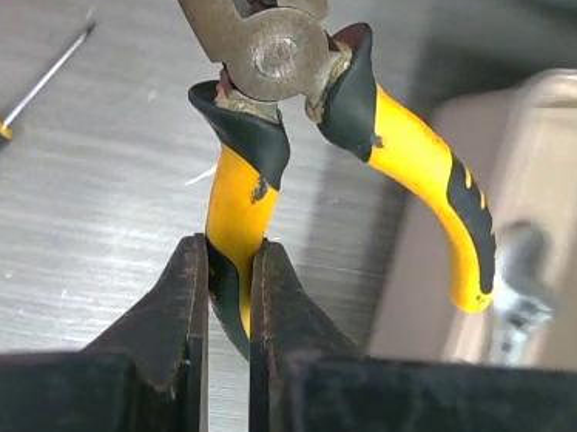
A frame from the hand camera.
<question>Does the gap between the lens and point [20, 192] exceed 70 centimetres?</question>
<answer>Nope.</answer>
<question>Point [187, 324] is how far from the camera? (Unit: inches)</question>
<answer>3.6 inches.</answer>
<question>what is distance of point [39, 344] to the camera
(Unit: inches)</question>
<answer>13.7 inches.</answer>
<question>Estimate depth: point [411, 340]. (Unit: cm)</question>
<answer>34.5 centimetres.</answer>
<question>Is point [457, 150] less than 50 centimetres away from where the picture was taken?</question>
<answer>Yep.</answer>
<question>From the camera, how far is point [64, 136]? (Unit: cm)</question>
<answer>32.8 centimetres.</answer>
